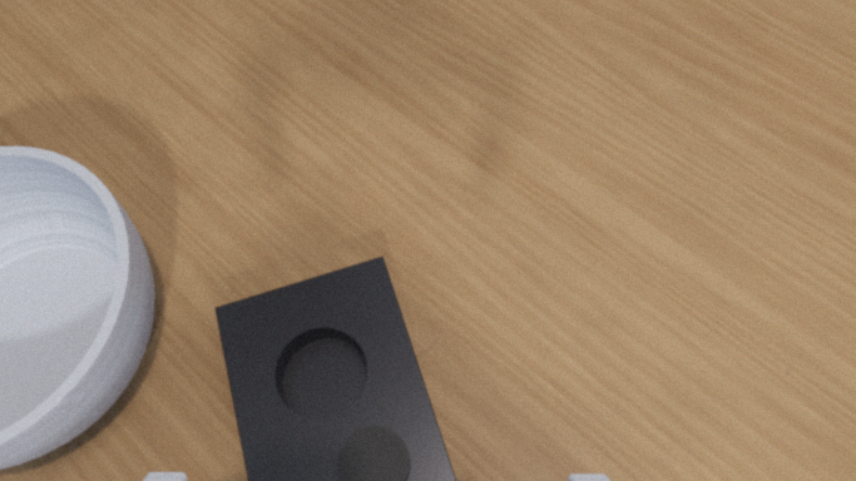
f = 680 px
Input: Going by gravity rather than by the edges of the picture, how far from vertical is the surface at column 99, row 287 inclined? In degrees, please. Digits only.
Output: 90
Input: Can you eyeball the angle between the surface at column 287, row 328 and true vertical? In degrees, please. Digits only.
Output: 90
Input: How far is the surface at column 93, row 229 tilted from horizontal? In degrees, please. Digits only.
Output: 60
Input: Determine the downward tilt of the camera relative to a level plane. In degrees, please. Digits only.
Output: 63
